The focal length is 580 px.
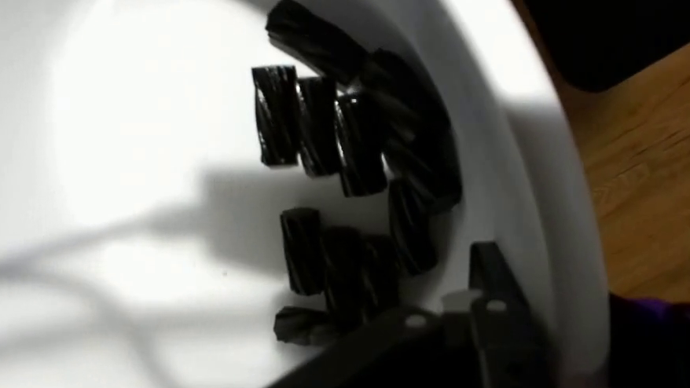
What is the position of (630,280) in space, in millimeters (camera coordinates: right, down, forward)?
(722, 217, 1392)

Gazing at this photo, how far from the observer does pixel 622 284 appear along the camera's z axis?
1.397 metres

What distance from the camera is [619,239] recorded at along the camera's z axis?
1348mm

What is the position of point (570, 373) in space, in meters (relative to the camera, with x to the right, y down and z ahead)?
(0.047, 0.037, 0.114)

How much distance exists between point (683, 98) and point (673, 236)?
13.42 inches

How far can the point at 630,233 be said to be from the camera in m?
1.344

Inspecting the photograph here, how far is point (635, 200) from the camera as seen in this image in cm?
131.6

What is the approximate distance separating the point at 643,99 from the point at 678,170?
0.203m

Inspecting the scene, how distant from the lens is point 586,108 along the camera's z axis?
1.242 meters

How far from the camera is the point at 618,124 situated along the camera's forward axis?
1.256 m

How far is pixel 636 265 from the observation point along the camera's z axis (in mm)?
1377

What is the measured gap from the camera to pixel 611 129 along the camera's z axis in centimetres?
125.8

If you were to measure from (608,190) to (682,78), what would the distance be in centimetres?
29.0

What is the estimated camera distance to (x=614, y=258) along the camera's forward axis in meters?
1.367

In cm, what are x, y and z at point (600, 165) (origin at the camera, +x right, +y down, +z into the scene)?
(58.7, -6.7, 128.3)
